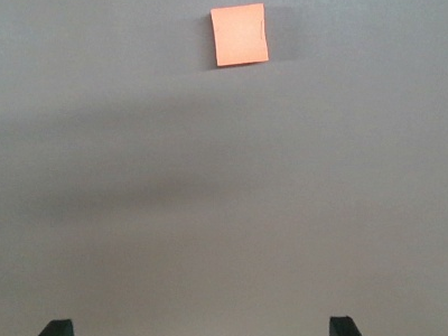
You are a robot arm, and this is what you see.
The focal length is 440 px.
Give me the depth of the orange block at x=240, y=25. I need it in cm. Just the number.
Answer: 51.2
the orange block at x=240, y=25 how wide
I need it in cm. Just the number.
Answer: 5.9
